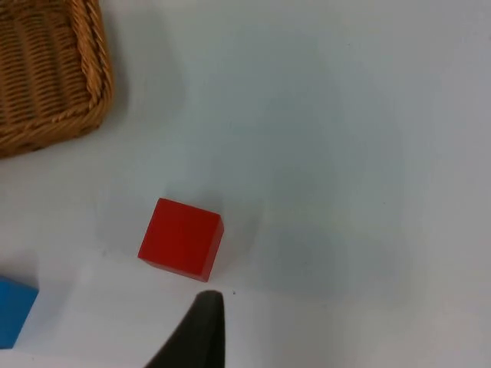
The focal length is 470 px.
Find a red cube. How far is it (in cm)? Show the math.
Location: (182, 237)
Opposite edges: (171, 270), (192, 206)
Apparent span = sqrt((192 - 171)^2 + (270 - 206)^2) = 67 px
Physical span ≈ 5.0 cm
Distance = focal length * physical span / apparent span = 470 * 5.0 / 67 = 35.1 cm
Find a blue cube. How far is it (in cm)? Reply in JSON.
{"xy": [18, 297], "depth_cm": 35.3}
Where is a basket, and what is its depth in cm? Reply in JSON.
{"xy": [55, 63], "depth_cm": 43.1}
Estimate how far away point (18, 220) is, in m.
0.402
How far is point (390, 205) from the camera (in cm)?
40.3
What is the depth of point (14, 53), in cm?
43.5
